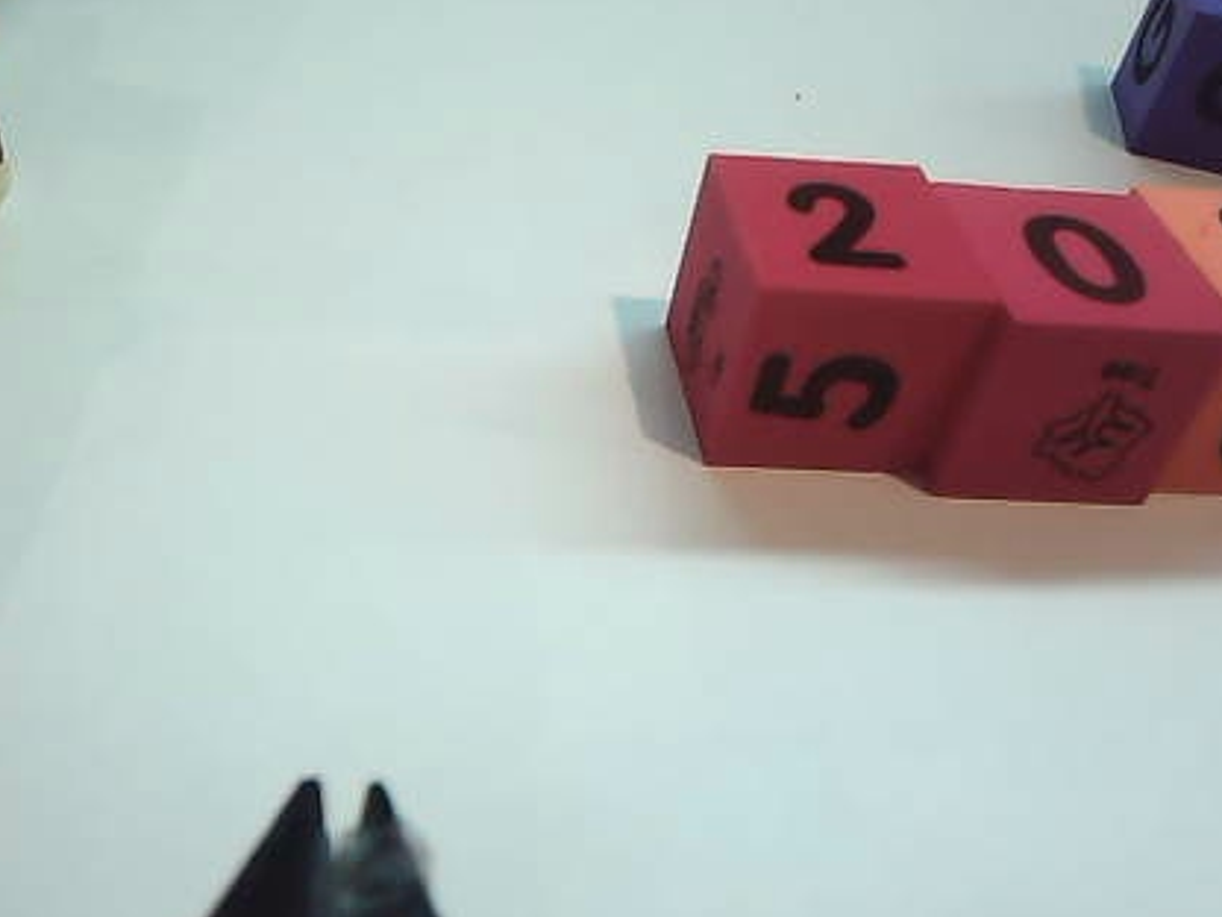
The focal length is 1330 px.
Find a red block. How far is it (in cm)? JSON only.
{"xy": [832, 298], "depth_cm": 26.7}
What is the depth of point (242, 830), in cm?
21.7
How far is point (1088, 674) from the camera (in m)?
0.263
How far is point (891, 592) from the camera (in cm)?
27.4
